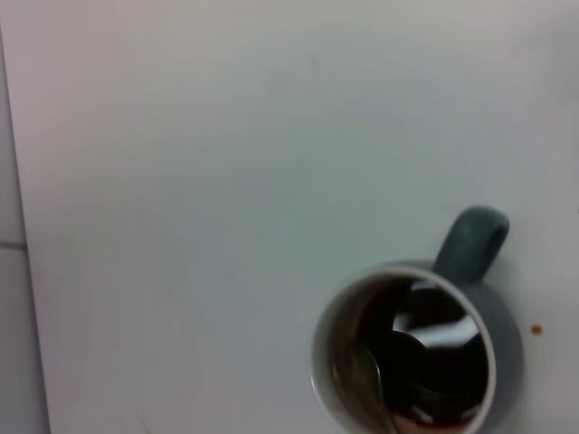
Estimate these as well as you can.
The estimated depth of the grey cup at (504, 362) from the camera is 24.0 centimetres.
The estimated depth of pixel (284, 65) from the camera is 36.9 centimetres.
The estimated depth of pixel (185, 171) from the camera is 39.3 centimetres.
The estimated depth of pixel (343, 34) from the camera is 35.3 centimetres.
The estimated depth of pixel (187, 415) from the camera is 36.6 centimetres.
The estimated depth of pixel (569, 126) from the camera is 29.0 centimetres.
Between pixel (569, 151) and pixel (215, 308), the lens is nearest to pixel (569, 151).
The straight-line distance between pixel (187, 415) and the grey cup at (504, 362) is 21.3 centimetres.
